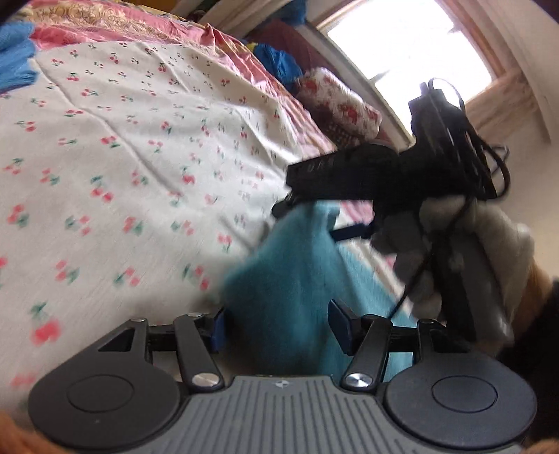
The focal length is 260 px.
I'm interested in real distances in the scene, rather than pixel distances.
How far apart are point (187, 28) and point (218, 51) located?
121mm

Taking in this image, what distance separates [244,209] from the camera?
0.735 ft

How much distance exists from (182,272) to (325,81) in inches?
63.95

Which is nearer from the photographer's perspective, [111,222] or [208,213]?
[111,222]

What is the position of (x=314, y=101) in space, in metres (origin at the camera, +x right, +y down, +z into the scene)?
(0.200, -0.841, 1.380)

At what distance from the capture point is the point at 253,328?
13.2 centimetres

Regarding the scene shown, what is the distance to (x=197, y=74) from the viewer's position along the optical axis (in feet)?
1.055

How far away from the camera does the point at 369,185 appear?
6.69 inches

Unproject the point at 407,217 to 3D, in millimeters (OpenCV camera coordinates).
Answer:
(92, -19, 174)

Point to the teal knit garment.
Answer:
(290, 279)

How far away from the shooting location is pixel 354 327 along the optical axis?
3.91 inches

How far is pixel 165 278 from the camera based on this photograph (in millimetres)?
122

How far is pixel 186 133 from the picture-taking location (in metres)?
0.216

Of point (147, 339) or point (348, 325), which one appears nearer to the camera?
point (147, 339)

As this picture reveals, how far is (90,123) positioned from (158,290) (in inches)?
5.08

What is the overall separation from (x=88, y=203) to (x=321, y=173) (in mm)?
151

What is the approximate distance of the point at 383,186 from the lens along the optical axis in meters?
0.165
